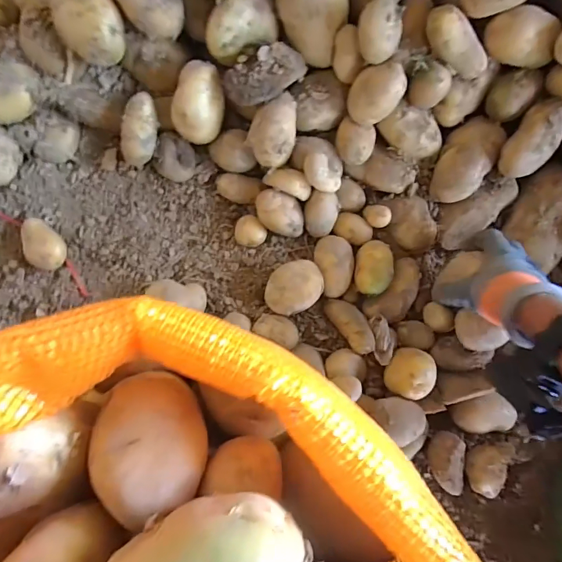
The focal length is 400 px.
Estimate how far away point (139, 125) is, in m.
0.483
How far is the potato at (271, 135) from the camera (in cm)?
48.2
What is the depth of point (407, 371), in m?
0.441
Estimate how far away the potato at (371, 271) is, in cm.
50.4
